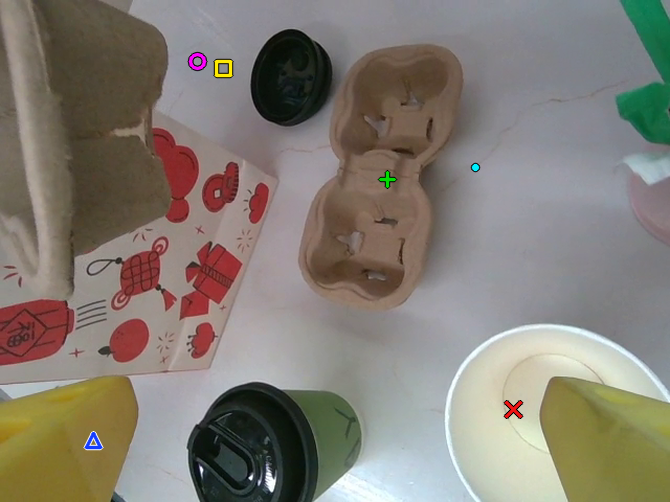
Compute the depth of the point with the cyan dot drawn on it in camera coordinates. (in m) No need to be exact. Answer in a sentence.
The camera's distance to the point with the cyan dot drawn on it comes out to 0.33 meters.

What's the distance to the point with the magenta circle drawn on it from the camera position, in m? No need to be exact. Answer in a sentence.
Relative to the camera, the point with the magenta circle drawn on it sits at a depth of 0.55 meters.

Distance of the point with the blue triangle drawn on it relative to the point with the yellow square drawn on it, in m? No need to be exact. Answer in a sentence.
A straight line from the point with the yellow square drawn on it to the point with the blue triangle drawn on it would be 0.52 meters long.

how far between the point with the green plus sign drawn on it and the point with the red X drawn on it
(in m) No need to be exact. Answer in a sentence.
As the crow flies, the point with the green plus sign drawn on it to the point with the red X drawn on it is 0.18 meters.

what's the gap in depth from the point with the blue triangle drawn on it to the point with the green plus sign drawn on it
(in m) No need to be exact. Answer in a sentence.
Along the optical axis, the point with the green plus sign drawn on it is offset behind the point with the blue triangle drawn on it by 0.23 meters.

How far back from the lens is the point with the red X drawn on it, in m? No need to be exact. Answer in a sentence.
In this image, the depth of the point with the red X drawn on it is roughly 0.26 meters.

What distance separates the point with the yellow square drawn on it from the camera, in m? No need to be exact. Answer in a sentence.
Along the camera's viewing axis, the point with the yellow square drawn on it is 0.52 meters out.

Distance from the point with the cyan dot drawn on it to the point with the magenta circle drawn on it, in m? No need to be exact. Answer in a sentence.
The distance separating the point with the magenta circle drawn on it and the point with the cyan dot drawn on it is roughly 0.41 meters.

